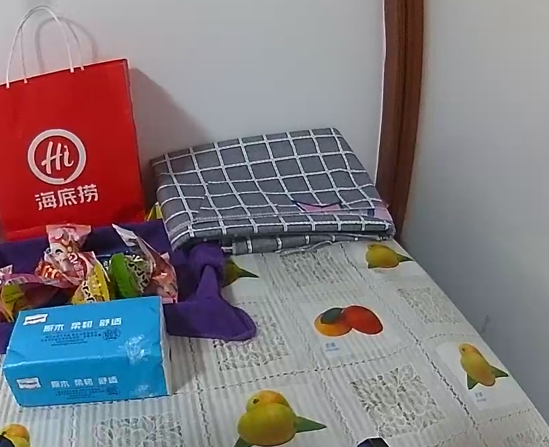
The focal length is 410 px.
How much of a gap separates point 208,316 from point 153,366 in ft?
0.338

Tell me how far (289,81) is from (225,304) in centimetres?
44.7

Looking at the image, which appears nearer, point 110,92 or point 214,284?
point 214,284

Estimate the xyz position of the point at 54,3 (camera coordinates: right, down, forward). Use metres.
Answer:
(-0.310, -0.372, 0.525)

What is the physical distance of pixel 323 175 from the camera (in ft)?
2.317

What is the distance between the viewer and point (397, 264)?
595mm

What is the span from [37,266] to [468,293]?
0.712m

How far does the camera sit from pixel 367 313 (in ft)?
1.602

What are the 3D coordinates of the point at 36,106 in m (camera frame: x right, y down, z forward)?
(-0.308, -0.178, 0.486)

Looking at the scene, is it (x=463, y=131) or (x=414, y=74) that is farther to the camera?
(x=414, y=74)

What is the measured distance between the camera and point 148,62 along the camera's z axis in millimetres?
624

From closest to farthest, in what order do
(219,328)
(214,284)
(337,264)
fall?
1. (219,328)
2. (214,284)
3. (337,264)

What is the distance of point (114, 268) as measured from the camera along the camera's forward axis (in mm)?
440

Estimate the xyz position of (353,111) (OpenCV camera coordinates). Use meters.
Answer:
(0.157, -0.219, 0.776)

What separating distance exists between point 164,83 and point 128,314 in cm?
43.0

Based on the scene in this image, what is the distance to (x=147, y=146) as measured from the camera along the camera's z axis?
2.261 feet

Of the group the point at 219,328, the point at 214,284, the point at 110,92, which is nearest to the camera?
the point at 219,328

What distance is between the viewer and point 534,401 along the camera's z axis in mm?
505

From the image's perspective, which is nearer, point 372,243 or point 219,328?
point 219,328

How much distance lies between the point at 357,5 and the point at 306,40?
128mm

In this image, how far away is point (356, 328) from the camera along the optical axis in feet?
1.515

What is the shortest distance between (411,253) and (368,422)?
1.787 feet

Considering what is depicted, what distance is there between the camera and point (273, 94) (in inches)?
28.19
